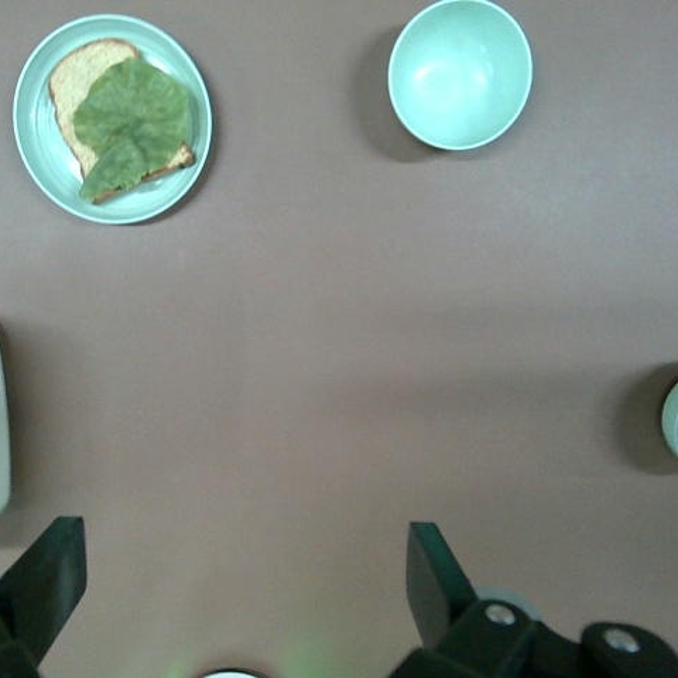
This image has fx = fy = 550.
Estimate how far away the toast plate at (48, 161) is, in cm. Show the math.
Physical size ≈ 19.8 cm
Opposite edges: (13, 119), (211, 119)
Size in pixels = 211 − 13 = 198 px
Depth = focal length × physical size ÷ size in pixels = 550 × 19.8 ÷ 198 = 55.0 cm
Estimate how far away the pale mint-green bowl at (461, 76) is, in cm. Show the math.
Physical size ≈ 13.5 cm
Opposite edges: (389, 74), (531, 74)
Size in pixels = 531 − 389 = 142 px
Depth = focal length × physical size ÷ size in pixels = 550 × 13.5 ÷ 142 = 52.3 cm
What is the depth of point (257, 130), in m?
0.571
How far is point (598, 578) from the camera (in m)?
0.665
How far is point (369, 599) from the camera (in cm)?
67.1
